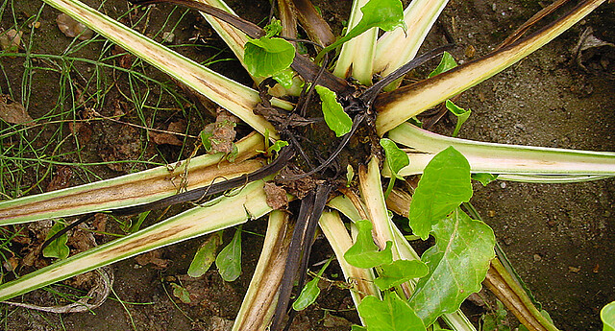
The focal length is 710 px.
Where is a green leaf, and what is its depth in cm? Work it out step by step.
Location: (453, 265)
Endpoints: (425, 323), (476, 221)
Size in the image = sqrt((476 - 425)^2 + (323 - 221)^2) = 114 px
Physical size ≈ 8.2 cm
Depth = focal length * physical size / size in the image = 710 * 8.2 / 114 = 51.1 cm
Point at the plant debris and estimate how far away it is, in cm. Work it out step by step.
Location: (73, 28)
Endpoints: (56, 18), (91, 36)
Size in the image = sqrt((91 - 56)^2 + (36 - 18)^2) = 39 px
Physical size ≈ 3.7 cm
Depth = focal length * physical size / size in the image = 710 * 3.7 / 39 = 67.4 cm
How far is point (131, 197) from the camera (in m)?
0.526
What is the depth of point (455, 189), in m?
0.461
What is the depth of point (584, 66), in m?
0.660
